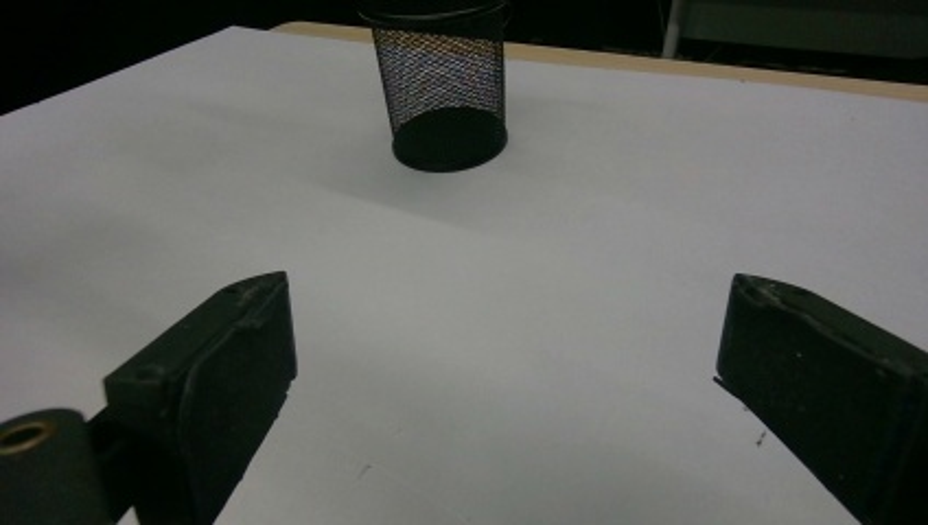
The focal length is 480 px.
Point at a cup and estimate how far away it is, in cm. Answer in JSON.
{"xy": [443, 88], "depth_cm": 27.9}
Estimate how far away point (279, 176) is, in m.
0.331
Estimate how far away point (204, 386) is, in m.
0.061
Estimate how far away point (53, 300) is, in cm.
25.5
